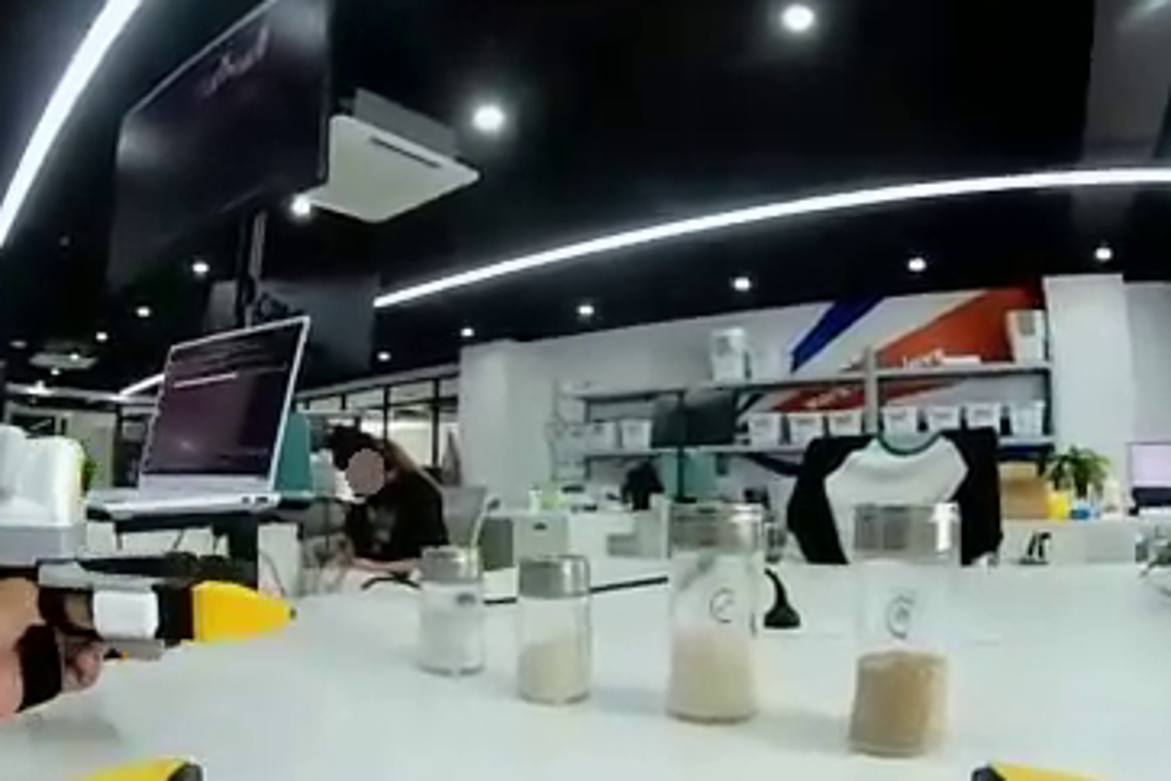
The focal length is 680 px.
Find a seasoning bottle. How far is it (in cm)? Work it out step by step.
Location: (717, 537)
Endpoints: (673, 612), (760, 614)
Size in pixels = √((760 - 673)² + (614 - 612)²) = 87 px
Actual size ≈ 4.8 cm
Distance from the camera = focal length · actual size / size in pixels = 680 · 4.8 / 87 = 37.5 cm
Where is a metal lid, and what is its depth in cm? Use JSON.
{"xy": [885, 527], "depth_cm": 29.4}
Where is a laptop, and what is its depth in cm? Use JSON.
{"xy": [224, 405], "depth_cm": 85.4}
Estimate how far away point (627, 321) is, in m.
5.976
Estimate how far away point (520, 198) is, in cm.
437.0
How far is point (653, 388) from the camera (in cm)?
560.8
